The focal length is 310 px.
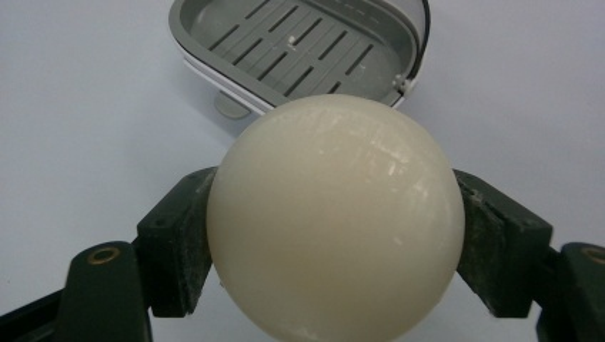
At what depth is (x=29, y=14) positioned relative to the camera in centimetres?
25.3

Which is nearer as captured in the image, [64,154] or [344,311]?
[344,311]

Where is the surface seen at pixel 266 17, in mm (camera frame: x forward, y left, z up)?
(192, 22, 95)

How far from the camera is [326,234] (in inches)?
2.85

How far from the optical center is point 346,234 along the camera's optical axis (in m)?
0.072

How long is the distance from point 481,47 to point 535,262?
15.5 centimetres

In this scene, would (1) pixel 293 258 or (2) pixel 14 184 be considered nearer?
(1) pixel 293 258

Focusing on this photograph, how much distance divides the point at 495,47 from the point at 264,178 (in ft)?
0.575

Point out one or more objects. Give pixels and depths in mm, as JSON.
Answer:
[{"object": "cream soap", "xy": [336, 220], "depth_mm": 72}]

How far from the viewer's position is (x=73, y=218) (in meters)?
0.199

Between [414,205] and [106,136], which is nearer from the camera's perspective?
[414,205]

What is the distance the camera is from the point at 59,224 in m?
0.201

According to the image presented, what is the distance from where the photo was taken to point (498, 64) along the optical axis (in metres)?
0.176

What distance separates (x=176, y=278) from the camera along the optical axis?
6.8cm

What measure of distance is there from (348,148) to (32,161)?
0.805 feet

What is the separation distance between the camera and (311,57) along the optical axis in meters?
0.183

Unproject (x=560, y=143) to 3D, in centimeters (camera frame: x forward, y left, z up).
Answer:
(16.1, -13.5, 1.4)

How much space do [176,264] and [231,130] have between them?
136 mm
